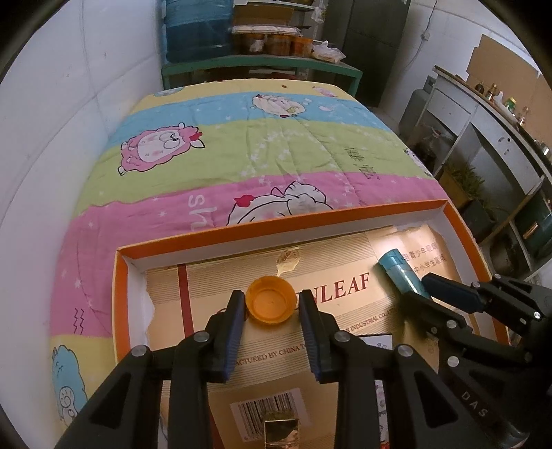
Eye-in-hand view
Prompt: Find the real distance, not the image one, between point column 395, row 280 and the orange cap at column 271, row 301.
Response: about 96mm

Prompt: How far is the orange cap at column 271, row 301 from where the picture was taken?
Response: about 120mm

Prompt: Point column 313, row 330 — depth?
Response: about 79mm

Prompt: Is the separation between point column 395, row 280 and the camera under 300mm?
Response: yes

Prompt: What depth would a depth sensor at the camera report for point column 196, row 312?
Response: about 122mm

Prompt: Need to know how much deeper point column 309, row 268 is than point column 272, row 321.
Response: about 28mm

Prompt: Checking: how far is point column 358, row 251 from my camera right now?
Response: about 159mm

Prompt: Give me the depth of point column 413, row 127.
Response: about 1023mm

